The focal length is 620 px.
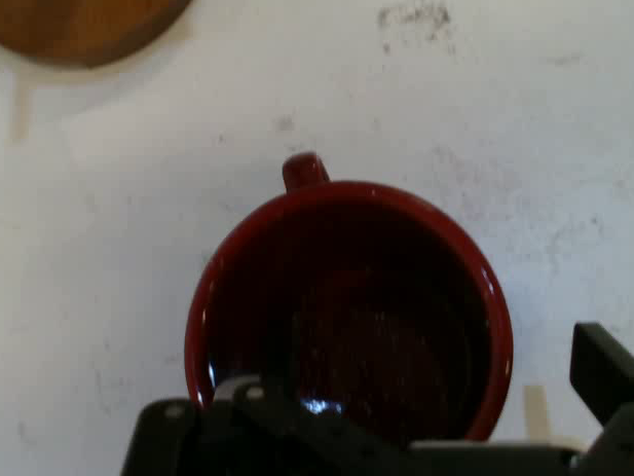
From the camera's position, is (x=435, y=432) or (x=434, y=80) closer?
(x=435, y=432)

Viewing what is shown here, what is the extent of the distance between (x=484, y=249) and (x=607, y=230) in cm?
4.9

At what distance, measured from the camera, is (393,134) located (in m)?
0.291

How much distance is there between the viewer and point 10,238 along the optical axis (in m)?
0.325

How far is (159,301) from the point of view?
0.296 m

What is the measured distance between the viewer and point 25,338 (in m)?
0.308

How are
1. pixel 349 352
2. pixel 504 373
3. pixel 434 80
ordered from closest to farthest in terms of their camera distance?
pixel 504 373
pixel 349 352
pixel 434 80

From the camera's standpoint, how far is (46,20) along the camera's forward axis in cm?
33.6

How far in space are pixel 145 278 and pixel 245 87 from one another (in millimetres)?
107

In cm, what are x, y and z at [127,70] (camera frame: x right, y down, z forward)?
(-10.1, -9.0, 33.5)

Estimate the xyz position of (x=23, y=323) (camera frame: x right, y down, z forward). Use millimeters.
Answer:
(-145, 42, 310)

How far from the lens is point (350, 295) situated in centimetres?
26.5

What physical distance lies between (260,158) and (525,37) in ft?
0.444

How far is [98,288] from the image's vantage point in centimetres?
30.6

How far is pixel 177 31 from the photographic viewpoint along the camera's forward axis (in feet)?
1.095

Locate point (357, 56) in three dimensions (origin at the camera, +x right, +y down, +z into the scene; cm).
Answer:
(2.0, -8.9, 30.5)

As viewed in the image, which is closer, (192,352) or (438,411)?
(192,352)

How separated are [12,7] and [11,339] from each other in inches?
7.07

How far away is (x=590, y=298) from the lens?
9.96 inches

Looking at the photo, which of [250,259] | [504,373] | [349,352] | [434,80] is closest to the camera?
[504,373]

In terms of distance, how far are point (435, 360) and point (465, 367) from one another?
0.012 metres

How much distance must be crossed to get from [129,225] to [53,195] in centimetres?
4.9

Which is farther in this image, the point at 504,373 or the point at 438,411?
the point at 438,411
